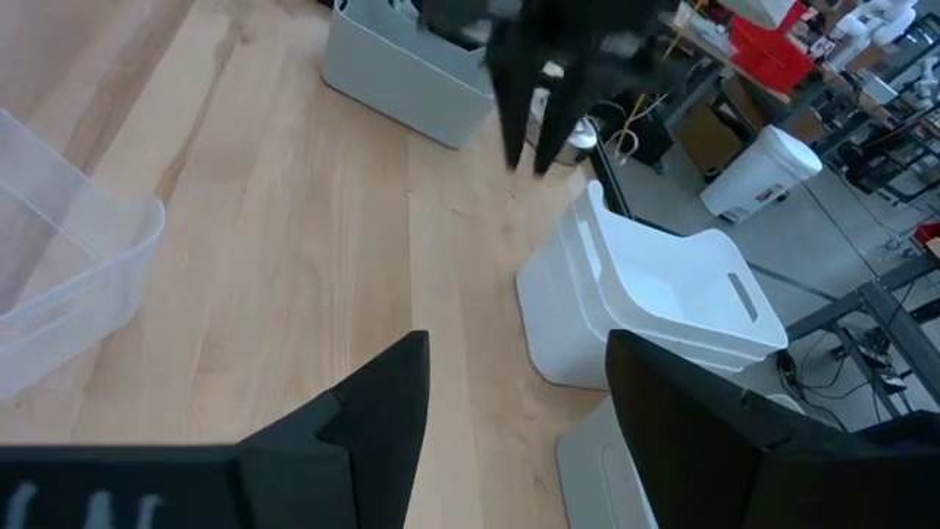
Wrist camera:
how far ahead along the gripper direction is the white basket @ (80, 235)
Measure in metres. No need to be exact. It's 0.18 meters.
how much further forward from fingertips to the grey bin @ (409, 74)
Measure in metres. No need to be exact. Close to 0.43 meters.
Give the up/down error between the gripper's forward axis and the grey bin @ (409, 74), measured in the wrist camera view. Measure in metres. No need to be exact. Moving 0.07 meters up aligns it.
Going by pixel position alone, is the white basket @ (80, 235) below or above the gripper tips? In the 2D image, the white basket @ (80, 235) is above the gripper tips.
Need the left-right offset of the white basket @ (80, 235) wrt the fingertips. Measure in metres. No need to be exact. Should be 0.25 meters to the left.
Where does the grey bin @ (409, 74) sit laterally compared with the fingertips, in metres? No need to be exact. 0.07 meters to the left, approximately.
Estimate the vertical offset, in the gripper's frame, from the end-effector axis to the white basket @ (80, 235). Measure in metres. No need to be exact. It's 0.03 meters down.
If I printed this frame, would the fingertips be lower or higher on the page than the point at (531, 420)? In the frame, the fingertips appear higher than the point at (531, 420).
